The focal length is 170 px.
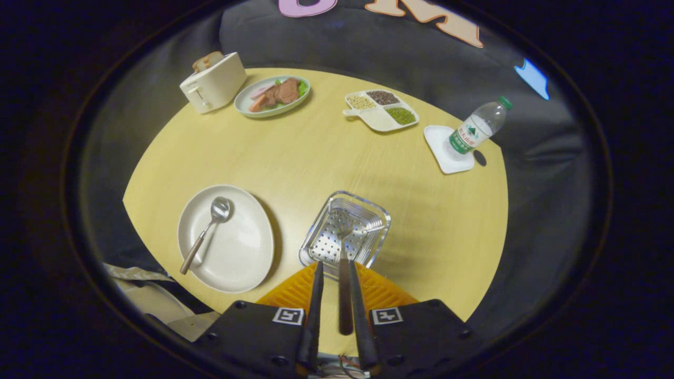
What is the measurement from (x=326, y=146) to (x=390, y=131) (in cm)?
15.1

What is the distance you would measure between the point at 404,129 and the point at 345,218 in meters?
0.272

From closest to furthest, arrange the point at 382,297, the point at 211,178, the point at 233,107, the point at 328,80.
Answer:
1. the point at 382,297
2. the point at 211,178
3. the point at 233,107
4. the point at 328,80

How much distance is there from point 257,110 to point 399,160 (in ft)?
1.156

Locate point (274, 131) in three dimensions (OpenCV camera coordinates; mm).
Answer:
(-146, -165, 336)

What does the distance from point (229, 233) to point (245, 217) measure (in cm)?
4.8

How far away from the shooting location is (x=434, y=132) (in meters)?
0.347

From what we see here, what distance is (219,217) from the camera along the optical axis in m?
0.255

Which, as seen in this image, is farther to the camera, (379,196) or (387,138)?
(387,138)

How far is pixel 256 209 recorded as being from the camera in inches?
10.18

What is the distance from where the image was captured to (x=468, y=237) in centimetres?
28.2

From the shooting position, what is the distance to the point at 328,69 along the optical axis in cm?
46.0

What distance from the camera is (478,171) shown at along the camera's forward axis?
13.01 inches

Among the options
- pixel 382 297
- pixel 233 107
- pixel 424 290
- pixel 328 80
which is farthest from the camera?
pixel 328 80

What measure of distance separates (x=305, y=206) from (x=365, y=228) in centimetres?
10.8

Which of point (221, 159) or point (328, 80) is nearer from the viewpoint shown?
point (221, 159)

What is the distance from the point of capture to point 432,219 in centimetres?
29.2

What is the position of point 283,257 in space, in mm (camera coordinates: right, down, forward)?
(-94, 116, 258)

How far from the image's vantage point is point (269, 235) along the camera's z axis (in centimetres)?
24.2

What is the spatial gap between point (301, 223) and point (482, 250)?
398 mm

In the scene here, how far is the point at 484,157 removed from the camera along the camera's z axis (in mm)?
343

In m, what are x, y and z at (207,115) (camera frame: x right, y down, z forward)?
(-0.409, -0.285, 0.351)
